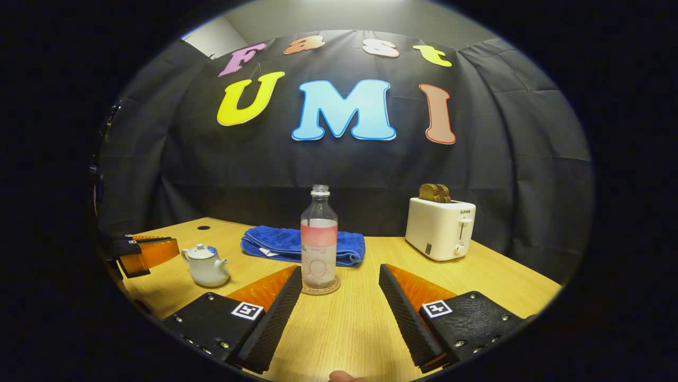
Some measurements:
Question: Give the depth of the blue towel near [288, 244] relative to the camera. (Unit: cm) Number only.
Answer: 37.8

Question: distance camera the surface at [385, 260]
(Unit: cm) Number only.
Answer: 36.9

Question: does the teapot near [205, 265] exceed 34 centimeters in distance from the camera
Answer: Nope

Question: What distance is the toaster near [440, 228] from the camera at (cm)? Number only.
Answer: 32.0

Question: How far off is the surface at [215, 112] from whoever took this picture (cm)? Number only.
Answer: 52.4

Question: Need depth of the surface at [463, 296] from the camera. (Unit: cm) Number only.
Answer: 6.1

